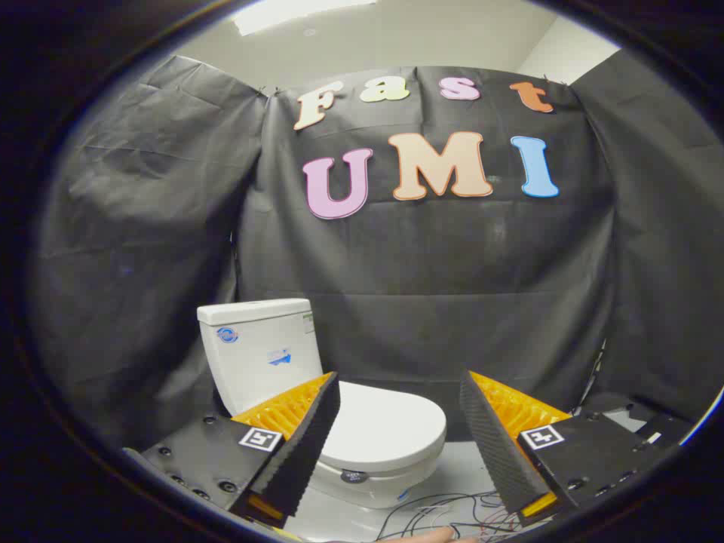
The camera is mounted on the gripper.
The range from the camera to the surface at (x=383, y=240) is 86.2 cm.
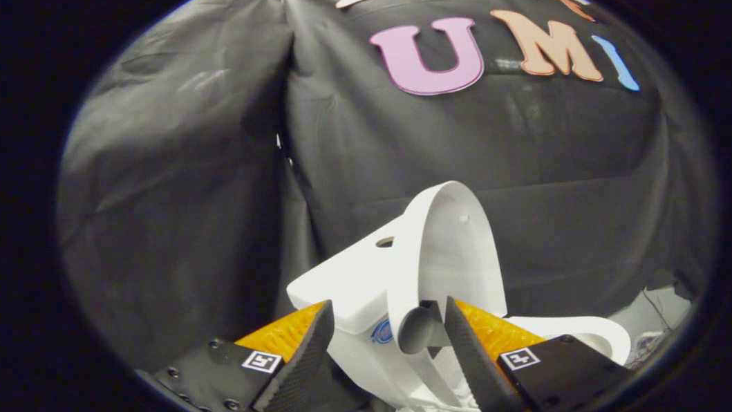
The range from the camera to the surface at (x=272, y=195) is 57.8 cm.
